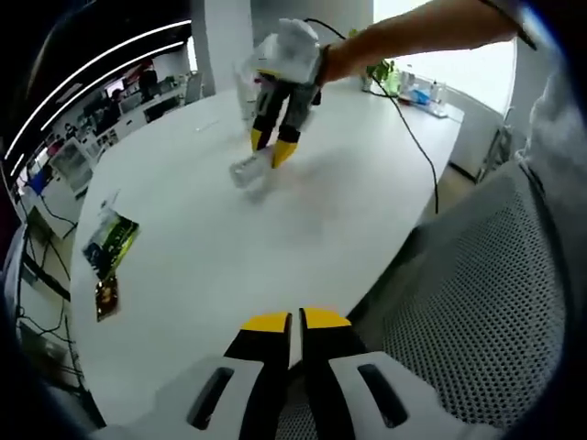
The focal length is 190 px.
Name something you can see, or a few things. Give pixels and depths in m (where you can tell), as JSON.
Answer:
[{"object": "clear bottle", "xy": [248, 170]}, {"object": "table", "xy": [229, 247], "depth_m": 0.213}, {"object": "grey mesh chair", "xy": [477, 302]}, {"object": "black cable", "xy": [415, 139]}]

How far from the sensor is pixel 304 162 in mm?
325

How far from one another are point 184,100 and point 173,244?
219.7cm

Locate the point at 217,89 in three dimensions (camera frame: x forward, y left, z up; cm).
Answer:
(214.0, 112.2, 185.6)

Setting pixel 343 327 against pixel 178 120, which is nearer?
pixel 343 327

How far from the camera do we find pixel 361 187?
27.9cm

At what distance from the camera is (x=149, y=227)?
0.773 feet

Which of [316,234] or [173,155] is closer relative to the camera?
[316,234]

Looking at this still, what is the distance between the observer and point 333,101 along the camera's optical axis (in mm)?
626

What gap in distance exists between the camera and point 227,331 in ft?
0.494

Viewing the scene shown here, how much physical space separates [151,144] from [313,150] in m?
0.535

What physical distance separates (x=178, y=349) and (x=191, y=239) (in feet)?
0.448

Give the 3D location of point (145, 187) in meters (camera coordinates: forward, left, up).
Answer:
(0.307, 0.312, 0.067)

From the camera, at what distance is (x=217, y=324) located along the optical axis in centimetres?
15.4

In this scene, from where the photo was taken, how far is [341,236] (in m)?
0.220

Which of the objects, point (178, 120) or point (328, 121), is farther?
point (178, 120)

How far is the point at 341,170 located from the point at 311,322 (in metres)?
0.265

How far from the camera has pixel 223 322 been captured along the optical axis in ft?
0.514
